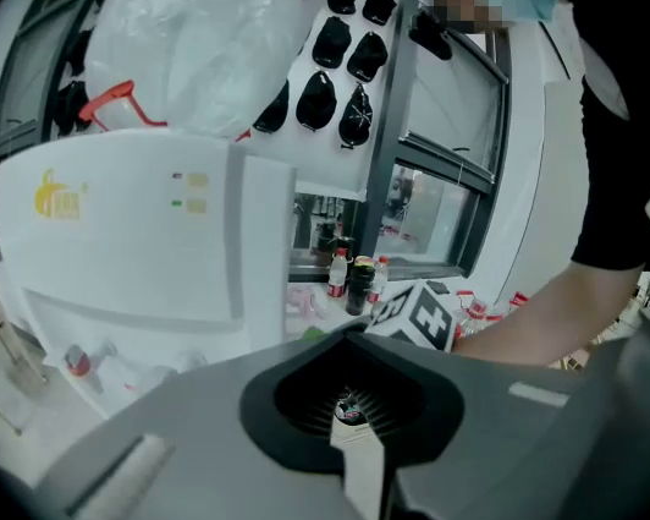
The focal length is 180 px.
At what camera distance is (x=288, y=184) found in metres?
0.085

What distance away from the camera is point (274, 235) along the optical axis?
0.303 feet

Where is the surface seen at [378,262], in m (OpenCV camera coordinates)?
(0.200, 0.011, 0.677)

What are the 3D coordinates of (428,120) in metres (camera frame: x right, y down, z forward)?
(0.475, -0.648, 0.636)

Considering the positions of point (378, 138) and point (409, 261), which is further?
point (409, 261)

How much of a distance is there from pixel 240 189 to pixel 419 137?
2.852ft

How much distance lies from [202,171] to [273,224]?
0.134ft

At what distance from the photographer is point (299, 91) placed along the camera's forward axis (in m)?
0.536

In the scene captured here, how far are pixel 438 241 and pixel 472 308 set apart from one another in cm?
59.4

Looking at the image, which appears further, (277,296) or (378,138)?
(378,138)

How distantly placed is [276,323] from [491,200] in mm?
1389

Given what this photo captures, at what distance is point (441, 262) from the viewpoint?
45.14 inches

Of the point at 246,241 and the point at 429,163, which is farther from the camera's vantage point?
the point at 429,163

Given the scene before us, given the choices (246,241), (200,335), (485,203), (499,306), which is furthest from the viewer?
(485,203)

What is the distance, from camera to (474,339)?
15.7 cm

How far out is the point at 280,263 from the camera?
3.94 inches

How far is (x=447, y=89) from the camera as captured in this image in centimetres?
57.5

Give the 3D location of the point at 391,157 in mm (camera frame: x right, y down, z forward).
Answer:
(263, -411, 639)

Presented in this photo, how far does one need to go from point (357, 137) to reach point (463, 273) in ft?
3.721

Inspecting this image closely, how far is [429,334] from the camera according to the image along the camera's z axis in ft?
0.477

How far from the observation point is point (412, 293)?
0.170 m

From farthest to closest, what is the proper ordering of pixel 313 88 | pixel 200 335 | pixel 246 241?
pixel 313 88 → pixel 200 335 → pixel 246 241

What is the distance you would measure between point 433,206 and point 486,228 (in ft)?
1.425
